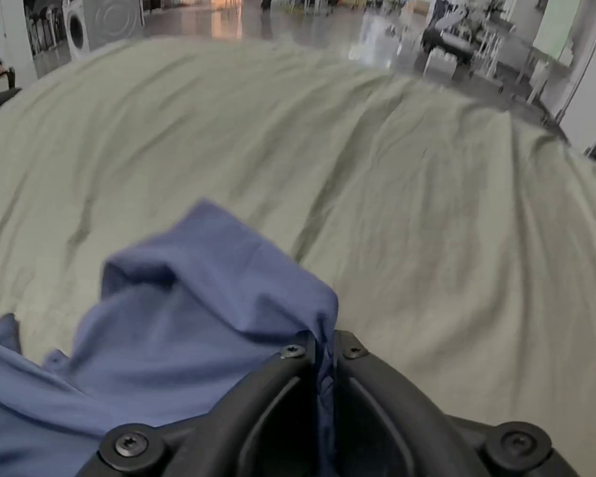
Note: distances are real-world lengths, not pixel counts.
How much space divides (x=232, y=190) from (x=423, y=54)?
151.31 inches

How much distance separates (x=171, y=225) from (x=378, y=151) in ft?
0.767

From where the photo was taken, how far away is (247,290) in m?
0.155

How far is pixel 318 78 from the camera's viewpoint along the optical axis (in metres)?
0.421

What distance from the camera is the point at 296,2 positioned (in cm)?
380.7

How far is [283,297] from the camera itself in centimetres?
14.2

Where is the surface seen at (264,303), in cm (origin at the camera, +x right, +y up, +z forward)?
(-1.9, -3.6, 14.8)

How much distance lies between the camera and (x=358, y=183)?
256 millimetres

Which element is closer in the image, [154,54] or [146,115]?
[146,115]

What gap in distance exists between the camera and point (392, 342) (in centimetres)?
16.8

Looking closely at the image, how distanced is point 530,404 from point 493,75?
3834mm

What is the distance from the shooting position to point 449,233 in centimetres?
22.5

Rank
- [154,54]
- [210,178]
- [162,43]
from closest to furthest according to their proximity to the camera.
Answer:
[210,178] < [154,54] < [162,43]

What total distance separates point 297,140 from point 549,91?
393.8cm

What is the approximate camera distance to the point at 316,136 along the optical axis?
0.301 meters

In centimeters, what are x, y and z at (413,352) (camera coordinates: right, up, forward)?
(7.6, -7.9, 16.3)

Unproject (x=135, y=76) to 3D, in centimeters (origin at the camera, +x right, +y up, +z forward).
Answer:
(-34.2, 31.8, 42.3)

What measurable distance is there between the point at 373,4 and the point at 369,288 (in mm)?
7491

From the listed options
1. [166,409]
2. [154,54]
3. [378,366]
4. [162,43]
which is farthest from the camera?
[162,43]

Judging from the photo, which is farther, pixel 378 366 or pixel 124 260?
pixel 124 260

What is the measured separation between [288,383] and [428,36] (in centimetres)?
392.1

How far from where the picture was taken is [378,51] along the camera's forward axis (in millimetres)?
2546

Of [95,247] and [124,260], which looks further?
[95,247]
